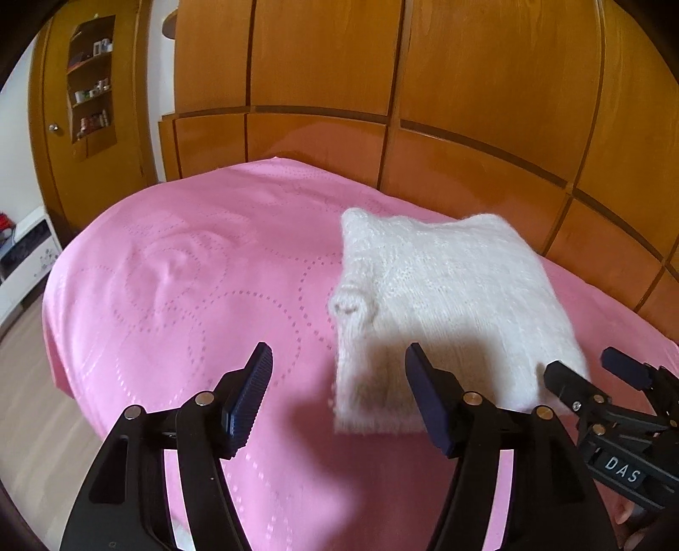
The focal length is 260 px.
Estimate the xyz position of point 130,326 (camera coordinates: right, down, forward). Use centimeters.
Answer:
(-21.3, 4.2, 20.2)

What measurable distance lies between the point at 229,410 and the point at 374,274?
0.435ft

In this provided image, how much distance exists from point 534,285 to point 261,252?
29.1 cm

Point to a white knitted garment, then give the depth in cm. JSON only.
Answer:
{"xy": [441, 296], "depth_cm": 16.7}

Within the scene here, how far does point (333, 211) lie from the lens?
0.407 m

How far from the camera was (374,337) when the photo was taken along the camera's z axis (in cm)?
15.4

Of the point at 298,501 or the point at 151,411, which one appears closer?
the point at 298,501

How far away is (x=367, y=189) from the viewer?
50.8cm

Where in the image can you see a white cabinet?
[25, 250]

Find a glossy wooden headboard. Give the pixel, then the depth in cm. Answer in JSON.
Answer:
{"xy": [424, 161], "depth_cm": 45.0}

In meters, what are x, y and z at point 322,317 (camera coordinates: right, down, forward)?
(-0.016, 0.029, 0.239)

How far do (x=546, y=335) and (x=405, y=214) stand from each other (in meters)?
0.343

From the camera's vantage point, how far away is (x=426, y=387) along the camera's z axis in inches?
3.49

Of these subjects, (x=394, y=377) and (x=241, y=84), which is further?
(x=241, y=84)

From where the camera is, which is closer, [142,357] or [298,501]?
[298,501]

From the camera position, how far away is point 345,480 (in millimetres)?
137

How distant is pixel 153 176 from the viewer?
68.64 inches

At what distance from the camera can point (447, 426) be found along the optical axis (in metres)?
0.069

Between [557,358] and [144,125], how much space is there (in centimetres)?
262.9

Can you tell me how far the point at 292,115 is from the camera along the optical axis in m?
0.498

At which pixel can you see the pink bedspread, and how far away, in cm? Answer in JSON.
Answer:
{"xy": [191, 276], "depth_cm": 25.9}
